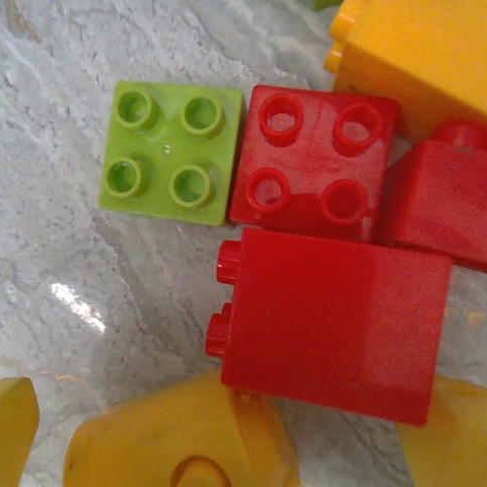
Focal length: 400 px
Q: To nest the orange-yellow brick at (437,66) onto the green brick at (172,152), which horizontal direction must the orange-yellow brick at (437,66) move as the camera sees it: right or left?
1: right
2: left
A: 2
Q: Would turning the camera to the left make the red brick at (335,326) drift toward the edge of the frame?
1: yes
2: no
A: 1
Q: If you traced a finger across the picture starting from its left side, would it hit the red brick at (335,326) after the orange-yellow brick at (437,66)?
1: no
2: yes
A: 1
Q: Trimming the image from the top edge downward, which of the red brick at (335,326) or the orange-yellow brick at (437,66) stays visible longer?
1: the orange-yellow brick
2: the red brick
A: 2
Q: Picture a shutter sliding up over the image from the bottom. Which gets covered first: the red brick at (335,326) or the orange-yellow brick at (437,66)?
1: the red brick
2: the orange-yellow brick
A: 1
